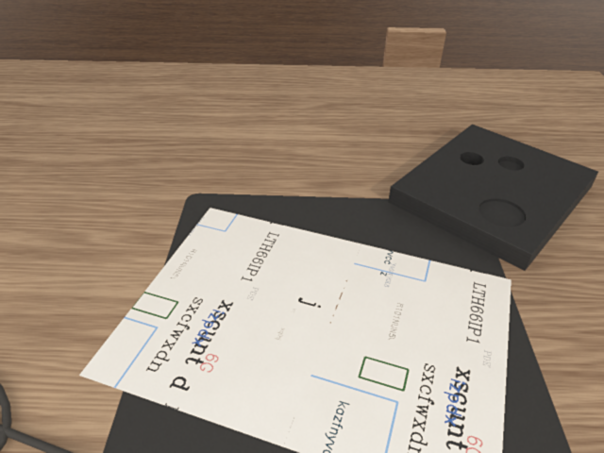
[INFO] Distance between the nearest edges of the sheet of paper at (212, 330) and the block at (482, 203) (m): 0.019
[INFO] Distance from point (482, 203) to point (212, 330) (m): 0.291
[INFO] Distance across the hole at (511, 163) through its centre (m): 0.028
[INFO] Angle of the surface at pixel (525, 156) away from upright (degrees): 89
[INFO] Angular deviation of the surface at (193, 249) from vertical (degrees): 90
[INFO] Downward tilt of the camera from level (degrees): 41
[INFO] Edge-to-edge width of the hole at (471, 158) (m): 0.026
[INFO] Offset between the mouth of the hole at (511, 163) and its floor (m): 0.006
